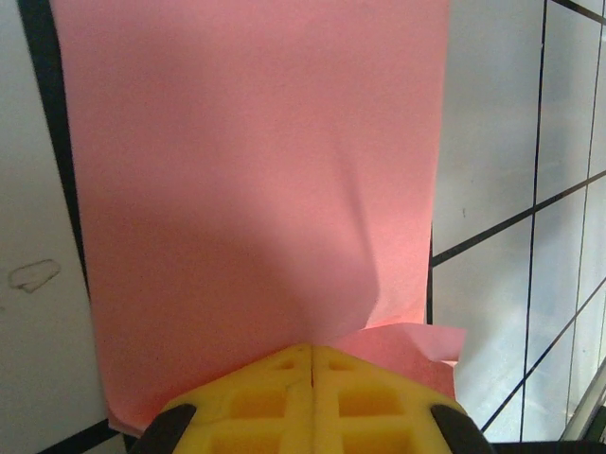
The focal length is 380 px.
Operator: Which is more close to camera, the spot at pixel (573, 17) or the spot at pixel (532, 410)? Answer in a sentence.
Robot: The nearer to the camera, of the spot at pixel (573, 17) and the spot at pixel (532, 410), is the spot at pixel (573, 17).
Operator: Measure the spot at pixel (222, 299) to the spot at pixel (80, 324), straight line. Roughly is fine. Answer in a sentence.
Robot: The actual distance between the spot at pixel (222, 299) and the spot at pixel (80, 324) is close to 1 inch.
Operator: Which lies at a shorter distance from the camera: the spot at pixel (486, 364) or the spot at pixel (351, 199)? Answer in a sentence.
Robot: When the spot at pixel (486, 364) and the spot at pixel (351, 199) are compared by distance to the camera, the closer is the spot at pixel (351, 199).
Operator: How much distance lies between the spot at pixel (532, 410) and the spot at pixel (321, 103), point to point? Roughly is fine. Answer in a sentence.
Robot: The spot at pixel (532, 410) and the spot at pixel (321, 103) are 10 inches apart.
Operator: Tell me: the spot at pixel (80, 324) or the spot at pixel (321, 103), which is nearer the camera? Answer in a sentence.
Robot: Of the two, the spot at pixel (80, 324) and the spot at pixel (321, 103), the one nearest the camera is the spot at pixel (80, 324).
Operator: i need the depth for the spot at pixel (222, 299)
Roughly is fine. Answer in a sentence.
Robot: In camera coordinates, the spot at pixel (222, 299) has a depth of 3 inches.
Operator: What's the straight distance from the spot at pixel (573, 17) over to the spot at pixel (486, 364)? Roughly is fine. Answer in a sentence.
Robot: In the real scene, the spot at pixel (573, 17) and the spot at pixel (486, 364) are separated by 7 inches, point to point.
